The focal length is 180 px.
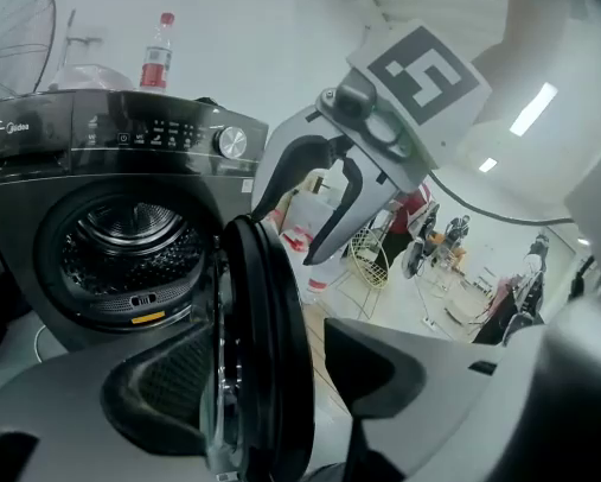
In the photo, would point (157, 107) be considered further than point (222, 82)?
No

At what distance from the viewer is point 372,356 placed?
70mm

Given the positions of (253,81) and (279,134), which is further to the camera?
(253,81)

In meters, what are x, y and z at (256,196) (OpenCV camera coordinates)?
(-0.037, -0.039, 0.148)

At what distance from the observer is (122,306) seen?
33.8 centimetres

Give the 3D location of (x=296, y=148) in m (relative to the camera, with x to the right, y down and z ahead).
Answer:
(-0.001, -0.077, 0.140)

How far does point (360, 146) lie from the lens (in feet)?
0.408

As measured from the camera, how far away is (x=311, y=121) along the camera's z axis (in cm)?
13.3

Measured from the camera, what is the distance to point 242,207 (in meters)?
0.434

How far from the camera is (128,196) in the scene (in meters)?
0.218

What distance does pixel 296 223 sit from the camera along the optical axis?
1.578 metres

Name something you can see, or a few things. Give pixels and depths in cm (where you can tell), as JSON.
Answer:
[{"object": "drum", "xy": [133, 245], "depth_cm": 60.6}, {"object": "bottle", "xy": [157, 48]}, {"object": "black front-loading washing machine", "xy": [110, 154]}]

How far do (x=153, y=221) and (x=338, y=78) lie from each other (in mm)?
1787

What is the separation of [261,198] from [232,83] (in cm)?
111.5

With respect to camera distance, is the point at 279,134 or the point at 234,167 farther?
the point at 234,167

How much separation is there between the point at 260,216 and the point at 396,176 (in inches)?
4.48

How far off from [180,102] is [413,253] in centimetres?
208.5

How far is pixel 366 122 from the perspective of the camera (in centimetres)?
11.0
